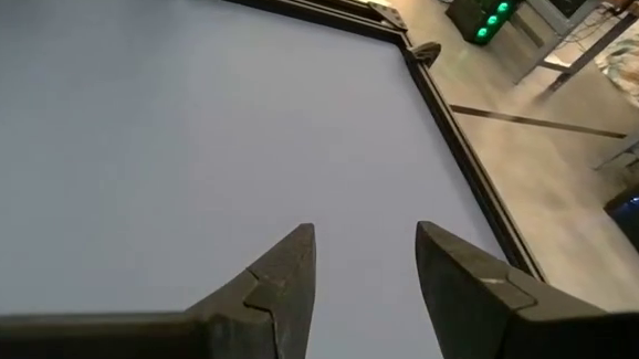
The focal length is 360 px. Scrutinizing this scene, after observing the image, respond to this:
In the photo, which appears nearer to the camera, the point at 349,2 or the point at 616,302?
the point at 349,2

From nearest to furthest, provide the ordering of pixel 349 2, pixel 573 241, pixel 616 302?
pixel 349 2 → pixel 616 302 → pixel 573 241

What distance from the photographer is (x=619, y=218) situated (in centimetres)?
232.3

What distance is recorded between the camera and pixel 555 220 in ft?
6.668

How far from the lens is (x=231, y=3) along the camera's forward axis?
0.473 m

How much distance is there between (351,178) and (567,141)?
3016mm

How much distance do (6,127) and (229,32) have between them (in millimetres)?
252

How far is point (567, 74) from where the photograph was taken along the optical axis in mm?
3205

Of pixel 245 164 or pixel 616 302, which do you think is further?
pixel 616 302

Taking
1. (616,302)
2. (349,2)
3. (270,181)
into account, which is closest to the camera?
(270,181)

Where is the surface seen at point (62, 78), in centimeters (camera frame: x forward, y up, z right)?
(30.9, 8.6, -21.9)

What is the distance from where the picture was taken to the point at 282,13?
0.509 meters

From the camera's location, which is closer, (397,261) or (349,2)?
(397,261)

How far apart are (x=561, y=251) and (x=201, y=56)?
2.122 m

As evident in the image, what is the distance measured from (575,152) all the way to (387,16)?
273.4cm

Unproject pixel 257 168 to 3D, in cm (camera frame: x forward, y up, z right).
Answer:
(33.2, 1.0, -5.7)

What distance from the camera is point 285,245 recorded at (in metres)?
0.088

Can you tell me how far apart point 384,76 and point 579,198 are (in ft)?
7.866

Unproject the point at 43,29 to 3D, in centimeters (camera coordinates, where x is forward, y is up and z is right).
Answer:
(33.3, 13.8, -25.3)

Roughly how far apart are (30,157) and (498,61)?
3.483 m

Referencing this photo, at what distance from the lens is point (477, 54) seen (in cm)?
299.5

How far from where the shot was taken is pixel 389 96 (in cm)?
49.2

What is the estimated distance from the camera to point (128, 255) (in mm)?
246
